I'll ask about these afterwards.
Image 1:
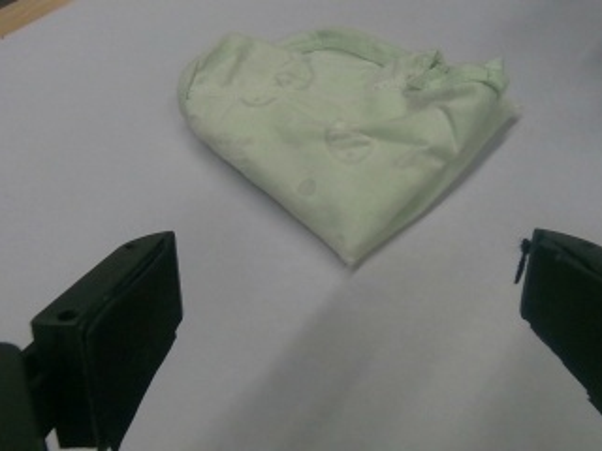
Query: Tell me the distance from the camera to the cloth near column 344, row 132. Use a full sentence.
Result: The cloth near column 344, row 132 appears at a camera distance of 18.3 cm.
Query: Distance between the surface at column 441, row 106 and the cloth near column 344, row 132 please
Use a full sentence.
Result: The vector from the surface at column 441, row 106 to the cloth near column 344, row 132 has a length of 4.2 cm.
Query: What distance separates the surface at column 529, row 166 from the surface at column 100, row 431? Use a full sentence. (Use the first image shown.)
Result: Between the surface at column 529, row 166 and the surface at column 100, row 431, the distance is 19.5 cm.
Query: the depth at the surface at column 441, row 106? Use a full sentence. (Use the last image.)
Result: The distance between the camera and the surface at column 441, row 106 comes out to 17.0 cm.
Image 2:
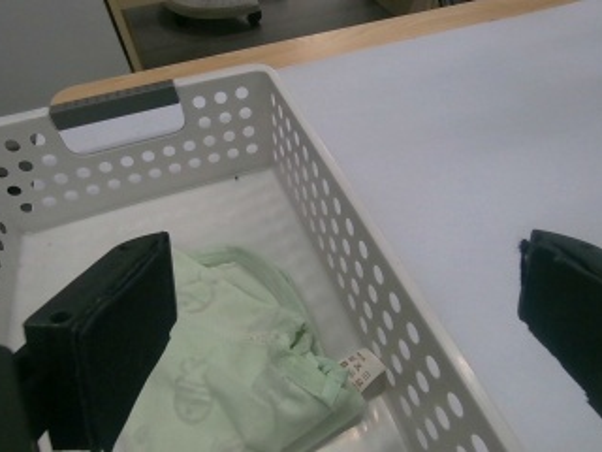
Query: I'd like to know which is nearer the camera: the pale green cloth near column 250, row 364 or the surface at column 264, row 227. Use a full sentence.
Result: Measured from the camera, the closer of the pale green cloth near column 250, row 364 and the surface at column 264, row 227 is the pale green cloth near column 250, row 364.
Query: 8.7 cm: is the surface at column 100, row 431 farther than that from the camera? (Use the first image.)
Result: No.
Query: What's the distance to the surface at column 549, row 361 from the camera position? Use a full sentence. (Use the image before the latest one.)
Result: From the lens, the surface at column 549, row 361 is about 14.1 cm away.
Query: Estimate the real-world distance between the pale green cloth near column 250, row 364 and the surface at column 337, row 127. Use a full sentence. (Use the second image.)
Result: The pale green cloth near column 250, row 364 and the surface at column 337, row 127 sit about 23.0 cm from each other.
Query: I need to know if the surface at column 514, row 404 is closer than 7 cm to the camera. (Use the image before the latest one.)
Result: No.
